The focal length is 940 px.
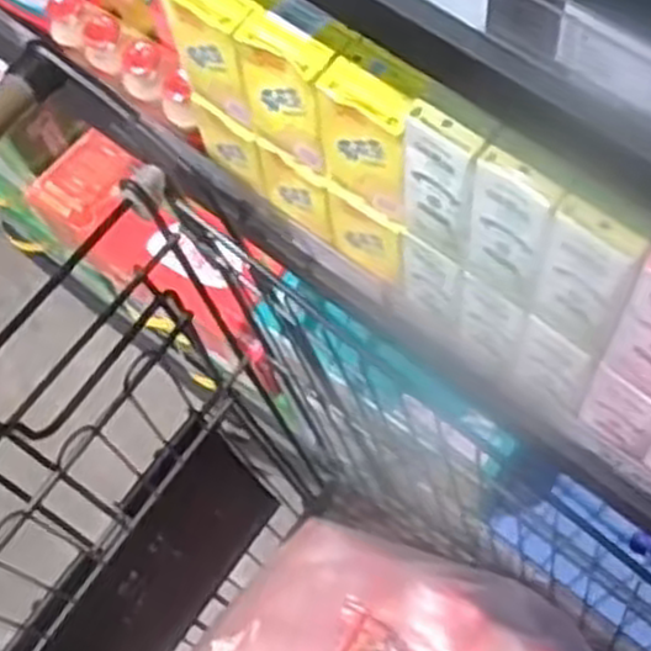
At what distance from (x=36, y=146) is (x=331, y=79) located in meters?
0.589

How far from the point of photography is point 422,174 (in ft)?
1.789

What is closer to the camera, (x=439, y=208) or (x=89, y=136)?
(x=439, y=208)

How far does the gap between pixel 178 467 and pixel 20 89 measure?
0.996 feet

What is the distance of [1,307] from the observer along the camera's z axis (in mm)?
1565

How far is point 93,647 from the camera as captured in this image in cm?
73.8

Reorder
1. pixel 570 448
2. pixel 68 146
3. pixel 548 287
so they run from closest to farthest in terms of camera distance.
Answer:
1. pixel 548 287
2. pixel 570 448
3. pixel 68 146

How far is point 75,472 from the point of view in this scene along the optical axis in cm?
71.0

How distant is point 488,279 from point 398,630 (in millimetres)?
338

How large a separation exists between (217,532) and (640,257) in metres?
0.466

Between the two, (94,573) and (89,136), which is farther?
(89,136)

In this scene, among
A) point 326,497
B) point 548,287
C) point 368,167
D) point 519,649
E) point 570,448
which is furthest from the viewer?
point 326,497

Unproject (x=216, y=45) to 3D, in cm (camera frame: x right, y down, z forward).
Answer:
(-7.0, -18.1, 60.7)

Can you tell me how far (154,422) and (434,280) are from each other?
0.247 m

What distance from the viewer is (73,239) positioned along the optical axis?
1.112m

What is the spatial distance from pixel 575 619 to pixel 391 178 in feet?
1.277

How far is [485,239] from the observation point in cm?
54.5

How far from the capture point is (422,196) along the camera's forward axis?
56.2 centimetres

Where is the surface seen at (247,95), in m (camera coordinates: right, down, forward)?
(-0.052, -0.154, 0.631)

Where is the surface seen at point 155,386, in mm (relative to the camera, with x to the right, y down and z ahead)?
(-128, 46, 726)

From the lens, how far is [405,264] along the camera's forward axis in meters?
0.656

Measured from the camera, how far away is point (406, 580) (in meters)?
0.776

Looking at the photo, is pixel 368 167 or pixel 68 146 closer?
pixel 368 167
